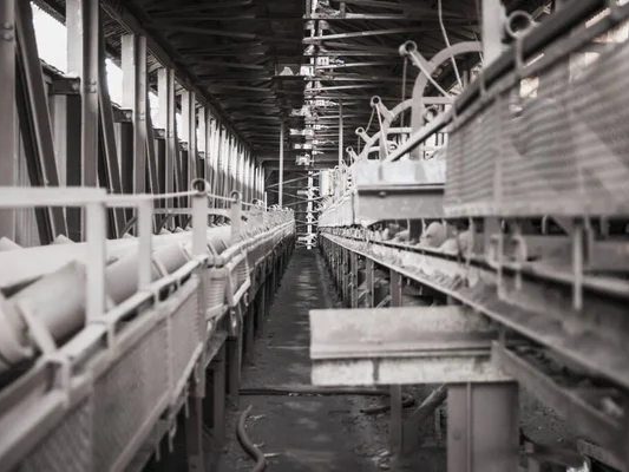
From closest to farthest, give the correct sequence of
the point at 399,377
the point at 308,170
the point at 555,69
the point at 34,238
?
1. the point at 555,69
2. the point at 399,377
3. the point at 34,238
4. the point at 308,170

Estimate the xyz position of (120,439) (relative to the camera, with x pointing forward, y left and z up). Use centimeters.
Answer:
(229, 65, -68)

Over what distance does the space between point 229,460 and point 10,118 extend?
134 inches

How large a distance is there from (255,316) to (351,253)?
6.91 feet

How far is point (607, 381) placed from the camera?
7.99 ft

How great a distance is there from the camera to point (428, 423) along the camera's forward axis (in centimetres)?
715

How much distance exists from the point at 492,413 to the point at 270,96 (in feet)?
46.3

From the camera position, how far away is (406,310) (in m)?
3.34

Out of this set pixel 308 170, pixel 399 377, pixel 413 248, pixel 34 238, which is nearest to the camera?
pixel 399 377

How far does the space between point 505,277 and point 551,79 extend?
0.94 m

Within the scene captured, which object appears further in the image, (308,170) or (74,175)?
(308,170)

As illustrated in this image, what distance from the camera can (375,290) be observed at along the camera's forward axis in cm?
901

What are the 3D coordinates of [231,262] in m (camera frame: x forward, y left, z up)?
(5.36, 0.65, -0.21)

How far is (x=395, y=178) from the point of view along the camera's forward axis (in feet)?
14.4

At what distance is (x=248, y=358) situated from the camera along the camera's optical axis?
9649 millimetres

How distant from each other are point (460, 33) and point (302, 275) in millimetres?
12568

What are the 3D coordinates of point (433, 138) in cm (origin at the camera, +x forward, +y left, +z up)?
(1308, -228, 186)

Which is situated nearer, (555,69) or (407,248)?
(555,69)

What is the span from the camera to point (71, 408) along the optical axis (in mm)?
1786

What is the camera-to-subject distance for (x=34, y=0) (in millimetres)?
7491

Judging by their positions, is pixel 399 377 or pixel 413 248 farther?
pixel 413 248

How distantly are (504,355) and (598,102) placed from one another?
58.1 inches

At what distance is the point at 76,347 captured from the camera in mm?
1803
